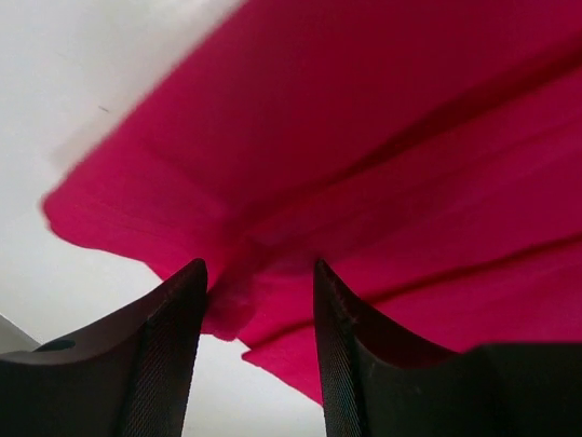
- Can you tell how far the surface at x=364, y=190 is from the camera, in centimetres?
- 13.7 centimetres.
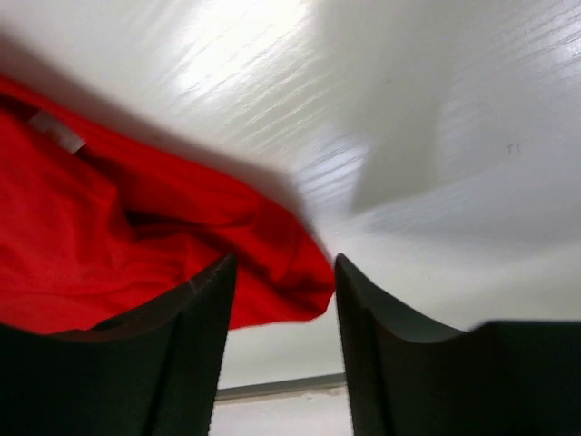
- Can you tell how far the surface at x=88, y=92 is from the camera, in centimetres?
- 15.1 centimetres.
